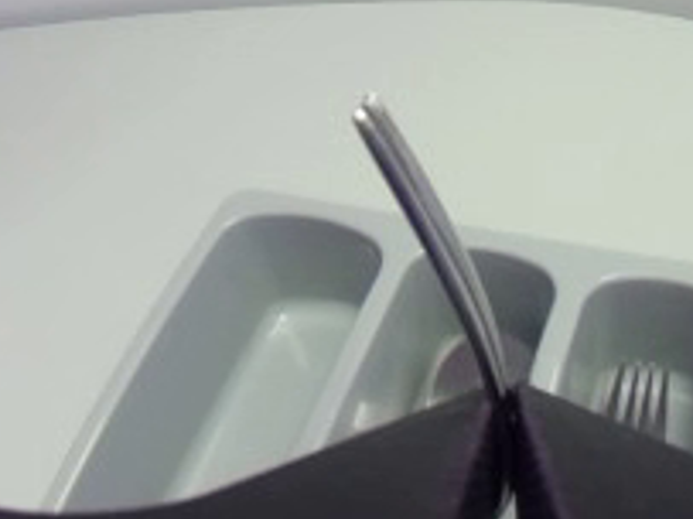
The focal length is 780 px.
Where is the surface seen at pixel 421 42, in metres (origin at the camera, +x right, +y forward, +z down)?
(0.046, 0.482, -0.138)

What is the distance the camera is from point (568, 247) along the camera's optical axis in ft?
0.88

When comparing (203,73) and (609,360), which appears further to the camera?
(203,73)

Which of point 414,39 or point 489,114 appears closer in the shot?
point 489,114

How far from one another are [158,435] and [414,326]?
0.365 ft

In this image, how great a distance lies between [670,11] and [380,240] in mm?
318

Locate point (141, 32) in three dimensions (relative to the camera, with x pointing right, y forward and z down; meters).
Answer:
(-0.170, 0.591, -0.176)

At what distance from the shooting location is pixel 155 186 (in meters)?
0.45

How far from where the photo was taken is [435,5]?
51.0cm

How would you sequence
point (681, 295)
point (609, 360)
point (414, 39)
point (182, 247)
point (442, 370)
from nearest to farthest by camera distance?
point (681, 295) < point (609, 360) < point (442, 370) < point (182, 247) < point (414, 39)

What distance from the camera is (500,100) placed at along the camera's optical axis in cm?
42.5

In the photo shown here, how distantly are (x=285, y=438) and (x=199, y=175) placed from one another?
0.19 m

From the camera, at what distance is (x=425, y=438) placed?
8.0cm

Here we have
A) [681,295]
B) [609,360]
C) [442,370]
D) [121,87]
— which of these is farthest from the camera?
[121,87]

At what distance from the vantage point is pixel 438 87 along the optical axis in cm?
44.6

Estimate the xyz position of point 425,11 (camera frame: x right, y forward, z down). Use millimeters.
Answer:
(50, 507, -167)

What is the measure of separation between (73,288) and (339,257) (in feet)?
0.57

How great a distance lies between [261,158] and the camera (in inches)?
17.35

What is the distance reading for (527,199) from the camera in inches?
14.55

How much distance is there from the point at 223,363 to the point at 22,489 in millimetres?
119

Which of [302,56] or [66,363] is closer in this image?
[66,363]

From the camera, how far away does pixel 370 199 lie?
0.40m

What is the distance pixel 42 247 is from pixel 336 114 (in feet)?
0.64
